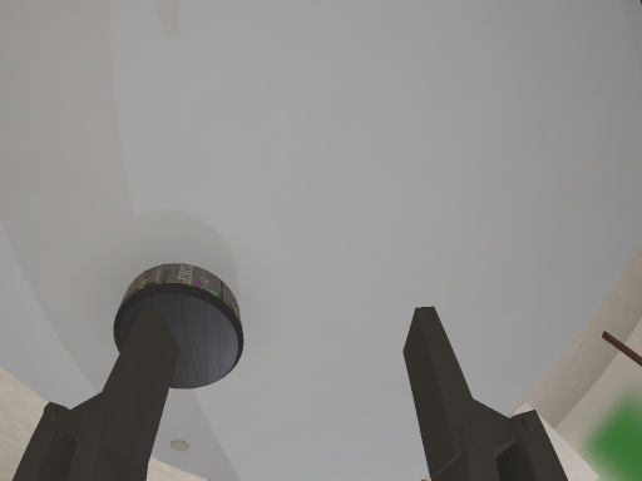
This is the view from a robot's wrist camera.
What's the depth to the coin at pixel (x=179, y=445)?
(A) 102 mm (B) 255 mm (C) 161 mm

(B)

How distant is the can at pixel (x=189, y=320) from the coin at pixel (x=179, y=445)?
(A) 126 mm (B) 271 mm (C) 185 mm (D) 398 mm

(C)

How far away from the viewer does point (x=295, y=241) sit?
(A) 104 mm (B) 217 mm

(B)

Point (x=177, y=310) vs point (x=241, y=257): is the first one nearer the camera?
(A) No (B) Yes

(B)

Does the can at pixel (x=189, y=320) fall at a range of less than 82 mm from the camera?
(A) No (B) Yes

(A)

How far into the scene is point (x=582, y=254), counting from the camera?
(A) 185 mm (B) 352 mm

(B)

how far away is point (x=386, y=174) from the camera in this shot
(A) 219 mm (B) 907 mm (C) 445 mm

(A)

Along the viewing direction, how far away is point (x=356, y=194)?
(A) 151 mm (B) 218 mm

(B)

